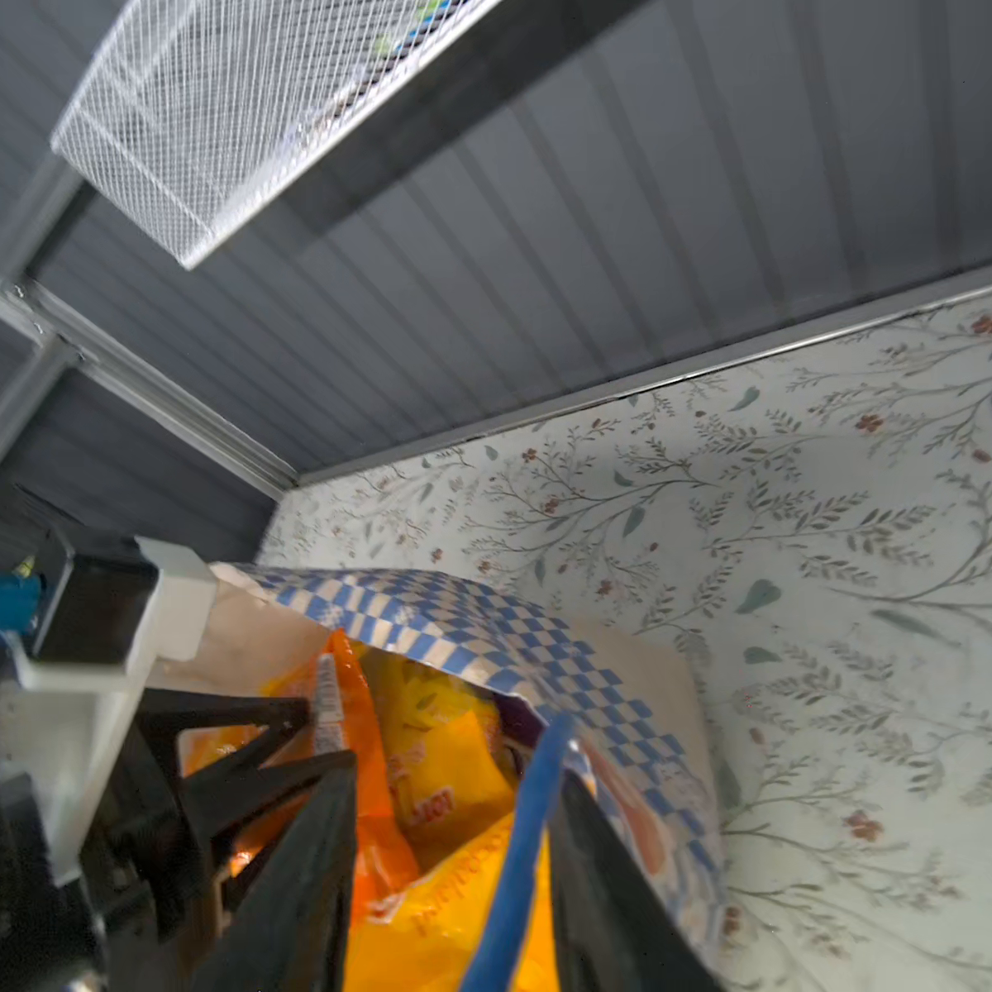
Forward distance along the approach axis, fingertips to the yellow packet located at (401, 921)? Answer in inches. 2.5
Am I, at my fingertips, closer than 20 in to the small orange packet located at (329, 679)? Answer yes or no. Yes
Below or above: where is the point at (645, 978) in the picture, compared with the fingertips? Below
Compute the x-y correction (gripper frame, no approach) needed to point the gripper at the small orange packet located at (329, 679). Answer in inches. left: 2.4 / down: 4.9
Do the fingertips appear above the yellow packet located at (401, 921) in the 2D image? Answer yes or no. Yes
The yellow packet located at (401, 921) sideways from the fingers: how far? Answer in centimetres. left: 1.8
